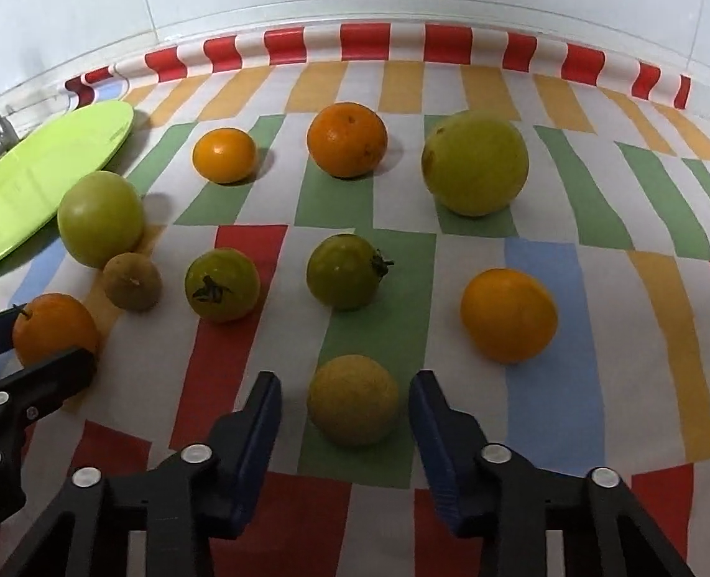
Question: Next, the distance between point (87, 536) and point (374, 192). Answer in mm.
Answer: approx. 185 millimeters

Question: Pick the farther one: point (87, 536) or point (461, 506).
Answer: point (461, 506)

Question: Which is farther away in this picture, point (247, 443) or point (251, 177)?
Answer: point (251, 177)

Question: i need the depth for point (374, 192)
Answer in mm.
Answer: approx. 193 millimeters

Question: Estimate the true distance between point (167, 193) and point (251, 177). Answer in mm.
Answer: approx. 54 millimeters

Question: How far away does point (520, 457) sit from the point where this was shot? Answer in mm.
Answer: approx. 75 millimeters

Question: How far is point (461, 506) to point (247, 443)? Answer in mm.
Answer: approx. 50 millimeters

